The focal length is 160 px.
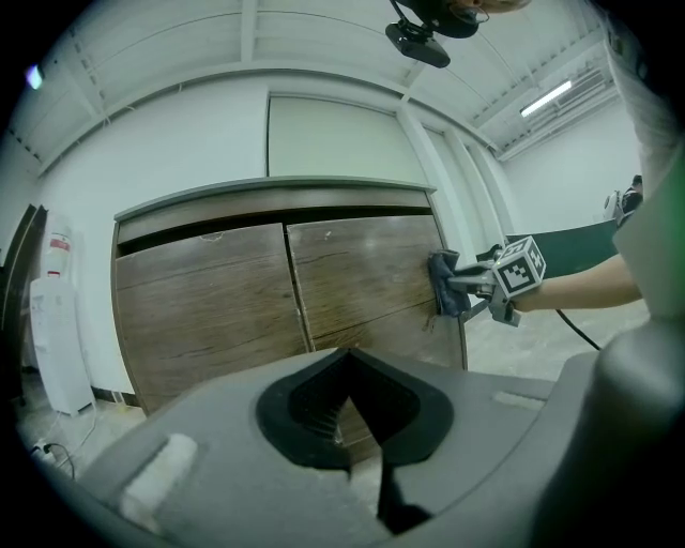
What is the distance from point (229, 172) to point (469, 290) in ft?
3.891

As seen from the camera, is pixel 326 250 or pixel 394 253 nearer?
pixel 326 250

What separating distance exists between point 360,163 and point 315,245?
1274 millimetres

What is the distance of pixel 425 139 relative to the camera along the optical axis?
140.1 centimetres

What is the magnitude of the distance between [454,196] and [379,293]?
167.2 centimetres

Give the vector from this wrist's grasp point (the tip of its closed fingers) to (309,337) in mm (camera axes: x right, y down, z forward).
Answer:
(-65, 58, 143)

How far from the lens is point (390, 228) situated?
0.336 metres

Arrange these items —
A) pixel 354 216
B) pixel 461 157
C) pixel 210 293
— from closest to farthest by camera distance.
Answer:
pixel 210 293
pixel 354 216
pixel 461 157

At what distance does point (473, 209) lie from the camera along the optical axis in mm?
1720

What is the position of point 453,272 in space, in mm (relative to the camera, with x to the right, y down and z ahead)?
(257, 4, 339)

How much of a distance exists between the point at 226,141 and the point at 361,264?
1.218 metres

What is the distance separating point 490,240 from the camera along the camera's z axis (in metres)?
1.689

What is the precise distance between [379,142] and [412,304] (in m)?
1.671

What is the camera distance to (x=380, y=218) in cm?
33.1

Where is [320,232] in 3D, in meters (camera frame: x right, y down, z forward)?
(-0.043, -0.069, 0.285)

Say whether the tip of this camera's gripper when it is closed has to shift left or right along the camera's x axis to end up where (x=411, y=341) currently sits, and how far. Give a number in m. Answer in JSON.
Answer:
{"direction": "right", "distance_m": 0.134}

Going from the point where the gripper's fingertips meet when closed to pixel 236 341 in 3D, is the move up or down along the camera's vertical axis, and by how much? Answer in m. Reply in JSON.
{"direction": "down", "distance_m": 0.060}

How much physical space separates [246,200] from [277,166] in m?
1.008

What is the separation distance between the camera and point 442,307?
33.3 cm

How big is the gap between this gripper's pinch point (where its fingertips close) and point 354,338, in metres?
0.179

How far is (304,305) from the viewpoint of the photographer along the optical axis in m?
0.258

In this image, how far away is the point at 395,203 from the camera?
35.2 cm

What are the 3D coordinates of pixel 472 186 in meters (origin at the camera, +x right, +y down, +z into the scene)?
(1.807, -1.186, 1.764)

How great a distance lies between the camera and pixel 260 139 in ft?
2.656

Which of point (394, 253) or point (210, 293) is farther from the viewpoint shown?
point (394, 253)

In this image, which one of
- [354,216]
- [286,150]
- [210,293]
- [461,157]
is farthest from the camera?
[461,157]

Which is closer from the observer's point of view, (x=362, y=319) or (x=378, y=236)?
(x=362, y=319)
